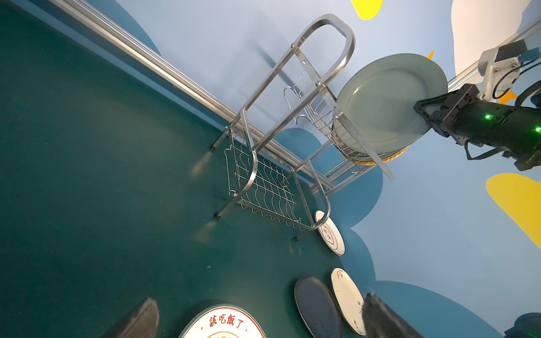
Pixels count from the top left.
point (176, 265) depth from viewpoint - 0.320 m
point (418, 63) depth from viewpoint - 0.444 m
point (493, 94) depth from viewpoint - 0.338 m
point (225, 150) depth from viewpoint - 0.635 m
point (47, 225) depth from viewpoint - 0.235 m
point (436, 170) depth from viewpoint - 0.779 m
